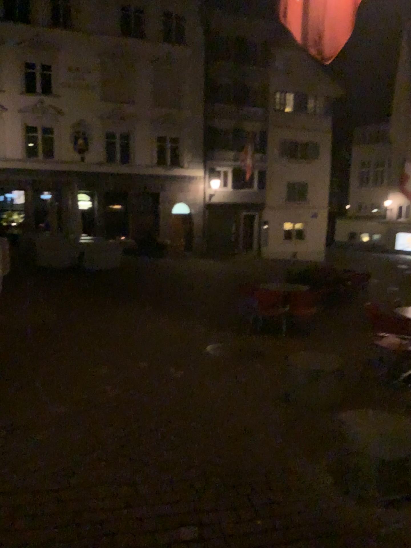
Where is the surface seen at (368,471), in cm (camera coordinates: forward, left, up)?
(270, -96, -119)

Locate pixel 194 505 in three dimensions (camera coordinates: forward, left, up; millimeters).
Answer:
(2566, 55, -1325)

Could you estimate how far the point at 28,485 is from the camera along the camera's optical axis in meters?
2.63

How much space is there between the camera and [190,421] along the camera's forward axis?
143 inches

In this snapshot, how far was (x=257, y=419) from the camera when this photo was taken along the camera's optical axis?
12.4 feet

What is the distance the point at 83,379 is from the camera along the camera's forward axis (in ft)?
14.5

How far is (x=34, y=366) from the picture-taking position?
15.2 feet

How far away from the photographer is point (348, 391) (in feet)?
14.2

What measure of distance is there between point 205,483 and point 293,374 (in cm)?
236

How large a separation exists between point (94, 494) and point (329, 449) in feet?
5.43

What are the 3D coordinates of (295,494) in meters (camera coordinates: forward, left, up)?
(2.73, -0.54, -1.35)

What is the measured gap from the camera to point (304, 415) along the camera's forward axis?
3863mm

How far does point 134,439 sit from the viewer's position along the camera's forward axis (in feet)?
10.7

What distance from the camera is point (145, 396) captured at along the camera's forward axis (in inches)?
162
